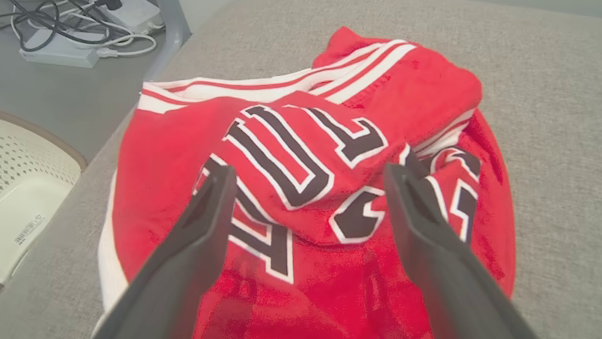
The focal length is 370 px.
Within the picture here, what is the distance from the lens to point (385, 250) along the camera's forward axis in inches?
5.81

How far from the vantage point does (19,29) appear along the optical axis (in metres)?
0.925

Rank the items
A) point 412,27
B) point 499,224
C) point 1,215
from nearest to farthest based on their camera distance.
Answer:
point 499,224 < point 412,27 < point 1,215

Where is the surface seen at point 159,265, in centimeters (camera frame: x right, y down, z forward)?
(-2.7, 1.8, 7.5)

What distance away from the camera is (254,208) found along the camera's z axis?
0.454 ft

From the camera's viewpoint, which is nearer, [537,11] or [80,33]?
[537,11]

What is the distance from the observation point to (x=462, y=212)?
147 millimetres

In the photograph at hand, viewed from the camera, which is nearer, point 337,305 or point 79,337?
point 337,305

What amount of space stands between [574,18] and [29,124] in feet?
2.264

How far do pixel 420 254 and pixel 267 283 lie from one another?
7.0 centimetres

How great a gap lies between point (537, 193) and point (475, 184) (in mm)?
59

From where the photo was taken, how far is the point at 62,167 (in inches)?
22.40

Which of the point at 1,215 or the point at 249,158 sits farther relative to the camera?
the point at 1,215

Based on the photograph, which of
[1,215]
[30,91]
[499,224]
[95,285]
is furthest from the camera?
[30,91]

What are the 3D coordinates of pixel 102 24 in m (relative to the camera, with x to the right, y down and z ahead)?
(-0.491, -0.357, 0.900)

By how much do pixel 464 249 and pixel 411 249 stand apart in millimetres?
11

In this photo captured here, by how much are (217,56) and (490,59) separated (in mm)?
208

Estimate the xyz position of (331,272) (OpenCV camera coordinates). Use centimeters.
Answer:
(1.1, 3.8, 14.4)

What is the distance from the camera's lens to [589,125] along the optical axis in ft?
0.698

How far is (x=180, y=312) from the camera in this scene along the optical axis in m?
0.071

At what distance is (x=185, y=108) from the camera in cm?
19.4

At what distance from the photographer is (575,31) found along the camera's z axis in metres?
0.277

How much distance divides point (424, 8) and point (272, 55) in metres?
0.145
